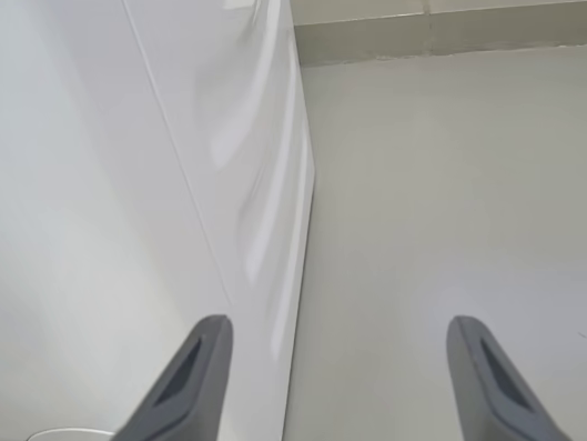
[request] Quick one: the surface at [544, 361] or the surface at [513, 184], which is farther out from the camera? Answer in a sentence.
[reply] Of the two, the surface at [513, 184] and the surface at [544, 361], the farther is the surface at [513, 184].
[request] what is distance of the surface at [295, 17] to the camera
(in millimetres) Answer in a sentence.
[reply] Relative to the camera, the surface at [295, 17] sits at a depth of 898 mm.
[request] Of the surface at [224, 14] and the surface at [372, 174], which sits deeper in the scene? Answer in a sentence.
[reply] In terms of distance to the camera, between the surface at [224, 14] and the surface at [372, 174] the larger belongs to the surface at [372, 174].
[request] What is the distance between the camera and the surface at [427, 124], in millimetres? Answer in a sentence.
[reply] The distance from the camera to the surface at [427, 124] is 746 mm.
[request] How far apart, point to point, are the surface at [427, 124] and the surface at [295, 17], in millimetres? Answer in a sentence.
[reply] The Euclidean distance from the surface at [427, 124] to the surface at [295, 17] measures 307 mm.
